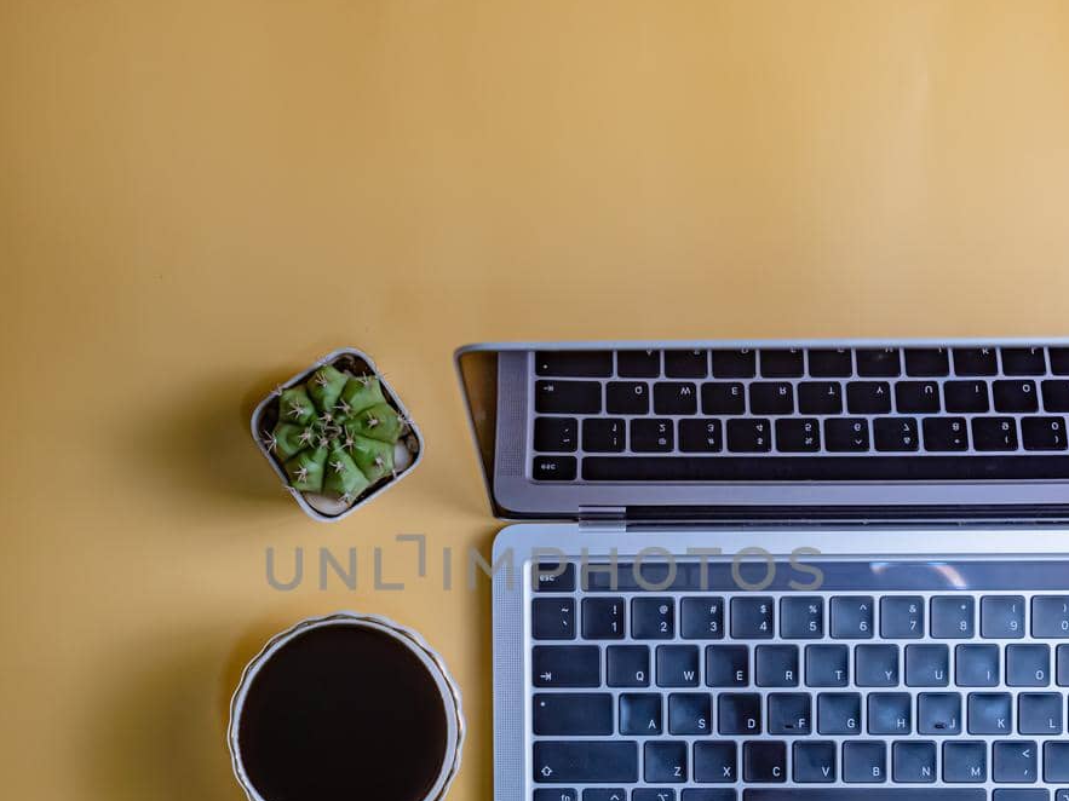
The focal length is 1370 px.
Query: So which is further, point x=680, y=359 or point x=878, y=28?
Result: point x=878, y=28
Query: Quick one: depth of the laptop keyboard at x=894, y=695 in mm? Just the number.
Result: 517
Query: How far are point x=680, y=359 and the laptop keyboard at x=894, y=695 from each other in mm? Just the number.
Result: 154
